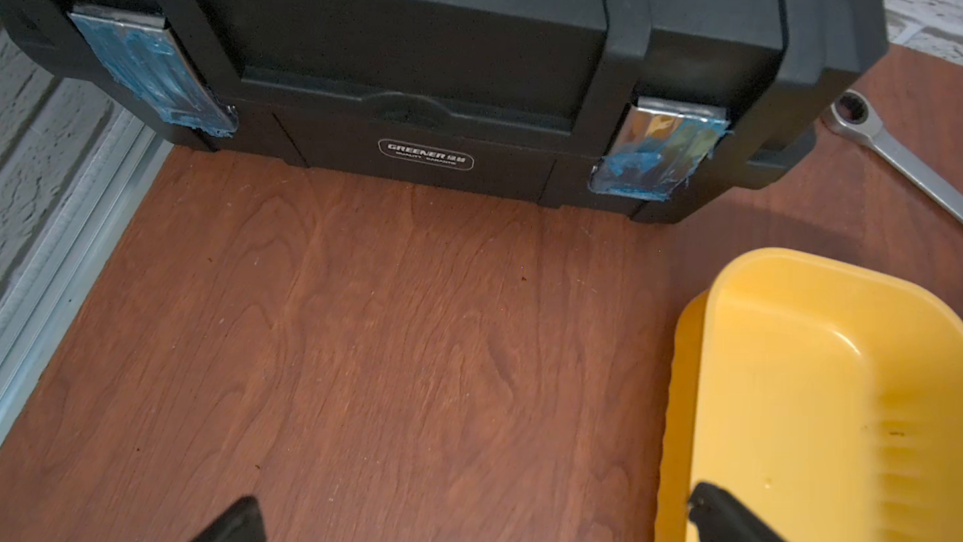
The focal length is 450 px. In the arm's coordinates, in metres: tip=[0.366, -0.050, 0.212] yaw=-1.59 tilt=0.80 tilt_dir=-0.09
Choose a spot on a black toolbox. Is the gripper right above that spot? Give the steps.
Black toolbox: pixel (423, 13)
Going straight down, the gripper lands at: (467, 438)
Error right in the image ≈ -0.025 m
Error up in the image ≈ 0.160 m
Image right, in the arm's axes = (cos(yaw), sin(yaw)) = (cos(-1.59), sin(-1.59)) = (-0.019, -1.000)
Image up, in the arm's axes = (-sin(yaw), cos(yaw)) = (1.000, -0.019)
Move = error right × image right + error up × image up = -0.025 × (-0.019, -1.000) + 0.160 × (1.000, -0.019) = (0.160, 0.022) m
Goal = tip + move = (0.366, -0.050) + (0.160, 0.022) = (0.526, -0.028) m
Distance to move = √(0.160² + 0.022²) = 0.162 m
Lined up (within 0.02 m)? 0.162 ≥ 0.02, so no
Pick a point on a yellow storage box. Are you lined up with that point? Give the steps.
Yellow storage box: pixel (834, 408)
Going straight down, the gripper lands at: (467, 438)
Error right in the image ≈ 0.249 m
Error up in the image ≈ 0.017 m
Image right, in the arm's axes = (cos(yaw), sin(yaw)) = (cos(-1.59), sin(-1.59)) = (-0.019, -1.000)
Image up, in the arm's axes = (-sin(yaw), cos(yaw)) = (1.000, -0.019)
Move = error right × image right + error up × image up = 0.249 × (-0.019, -1.000) + 0.017 × (1.000, -0.019) = (0.012, -0.249) m
Goal = tip + move = (0.366, -0.050) + (0.012, -0.249) = (0.378, -0.299) m
Distance to move = √(0.012² + (-0.249)²) = 0.249 m
Lined up (within 0.02 m)? 0.249 ≥ 0.02, so no
